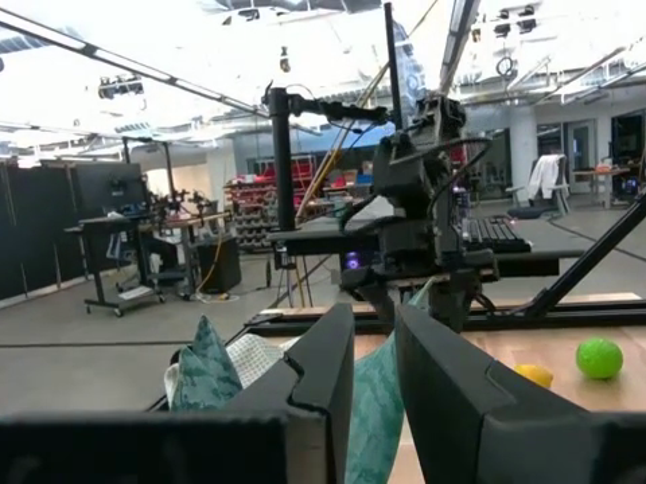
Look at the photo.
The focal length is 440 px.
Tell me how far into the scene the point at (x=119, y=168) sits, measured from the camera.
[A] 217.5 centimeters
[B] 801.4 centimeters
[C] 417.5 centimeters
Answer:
[C]
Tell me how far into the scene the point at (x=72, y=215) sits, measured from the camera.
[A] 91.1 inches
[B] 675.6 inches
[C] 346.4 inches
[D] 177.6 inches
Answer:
[D]
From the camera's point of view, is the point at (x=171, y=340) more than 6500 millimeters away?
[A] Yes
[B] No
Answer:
[B]
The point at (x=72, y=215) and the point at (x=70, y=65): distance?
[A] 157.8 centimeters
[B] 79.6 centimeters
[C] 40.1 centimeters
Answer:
[A]
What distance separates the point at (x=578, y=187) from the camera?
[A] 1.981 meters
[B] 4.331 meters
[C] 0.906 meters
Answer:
[B]
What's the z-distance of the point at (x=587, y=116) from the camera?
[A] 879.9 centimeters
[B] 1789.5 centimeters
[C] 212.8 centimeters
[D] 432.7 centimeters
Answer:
[D]
